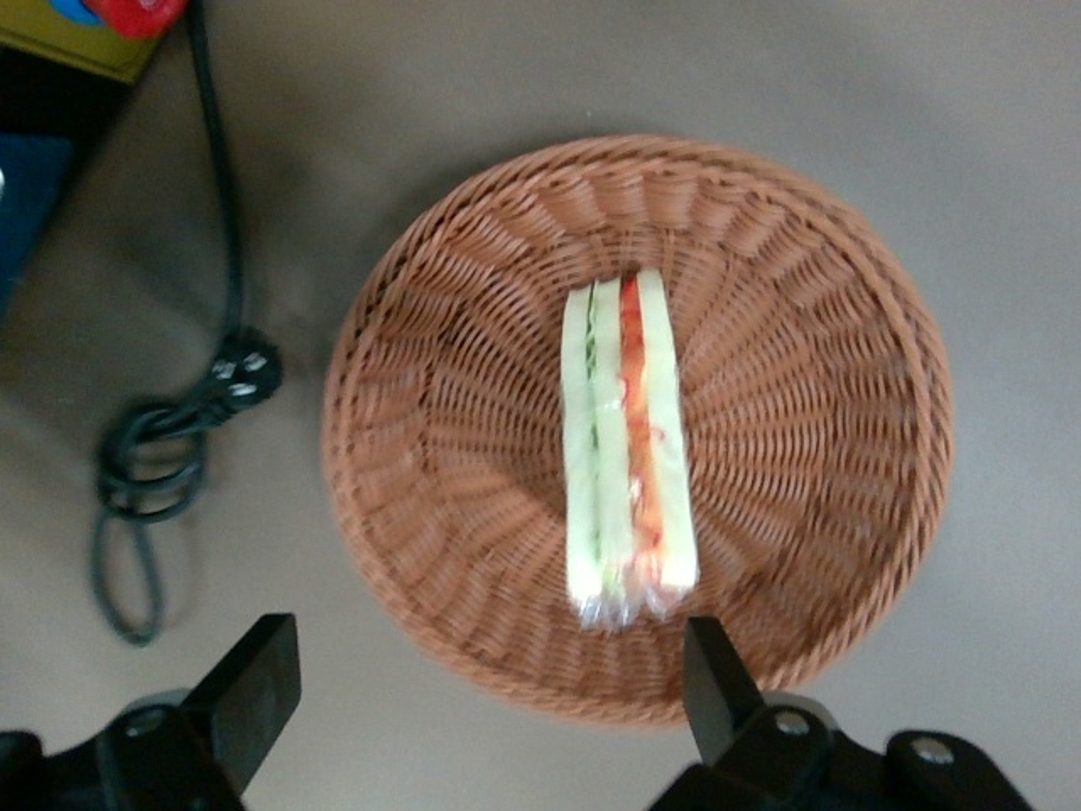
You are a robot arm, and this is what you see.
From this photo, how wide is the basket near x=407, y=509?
approx. 290 millimetres
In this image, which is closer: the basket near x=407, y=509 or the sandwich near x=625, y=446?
the sandwich
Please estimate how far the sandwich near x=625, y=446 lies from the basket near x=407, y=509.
approx. 144 millimetres
